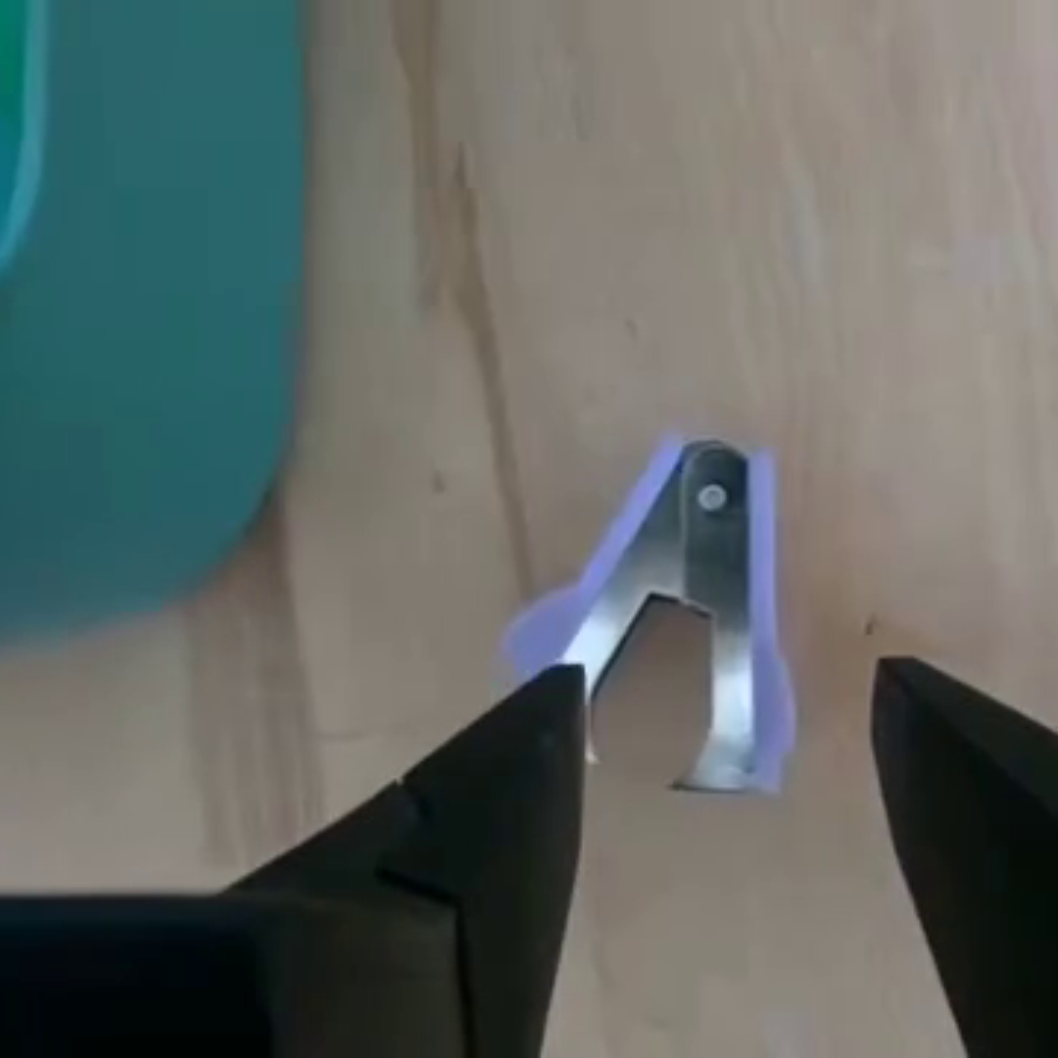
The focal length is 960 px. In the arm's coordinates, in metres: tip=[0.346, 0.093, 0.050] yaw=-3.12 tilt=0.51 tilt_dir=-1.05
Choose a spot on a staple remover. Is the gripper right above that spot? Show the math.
Staple remover: pixel (712, 553)
Spot straight below the gripper: (771, 677)
Error right in the image: about -0.010 m
Error up in the image: about 0.019 m
Image right, in the arm's axes = (cos(yaw), sin(yaw)) = (cos(-3.12), sin(-3.12)) = (-1.000, -0.022)
Image up, in the arm's axes = (-sin(yaw), cos(yaw)) = (0.022, -1.000)
Move = error right * image right + error up * image up = -0.010 * (-1.000, -0.022) + 0.019 * (0.022, -1.000) = (0.010, -0.019) m
Target = tip + move = (0.346, 0.093) + (0.010, -0.019) = (0.356, 0.074) m
Distance to move = sqrt(0.010^2 + (-0.019)^2) = 0.021 m
Lined up (within 0.02 m)? 0.021 >= 0.02, so no
